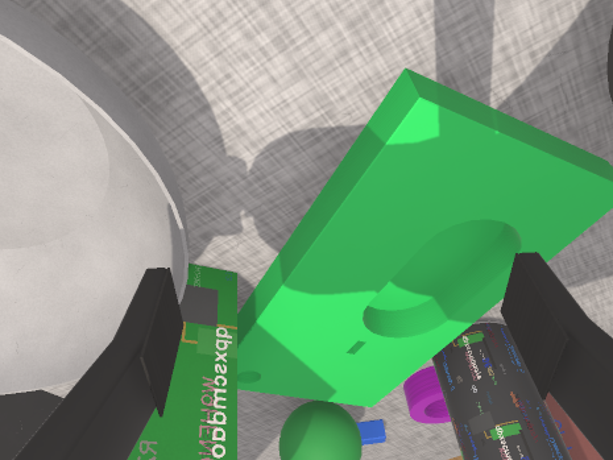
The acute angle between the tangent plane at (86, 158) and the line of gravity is 90°.
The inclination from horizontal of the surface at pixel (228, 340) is 90°.
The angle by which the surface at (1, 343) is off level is 66°.
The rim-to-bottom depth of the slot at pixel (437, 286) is 18 millimeters.
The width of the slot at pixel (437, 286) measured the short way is 49 millimeters.
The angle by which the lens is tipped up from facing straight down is 47°.
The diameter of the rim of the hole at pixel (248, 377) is 14 millimeters.
